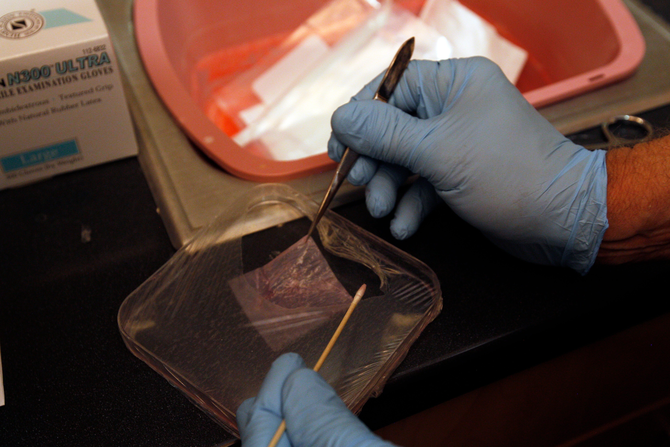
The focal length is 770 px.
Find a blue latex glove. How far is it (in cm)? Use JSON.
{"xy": [475, 161], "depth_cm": 42.5}
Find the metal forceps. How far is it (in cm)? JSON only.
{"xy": [380, 96], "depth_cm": 45.1}
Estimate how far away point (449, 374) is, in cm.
42.0
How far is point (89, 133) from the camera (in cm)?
45.9
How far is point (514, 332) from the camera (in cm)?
42.1
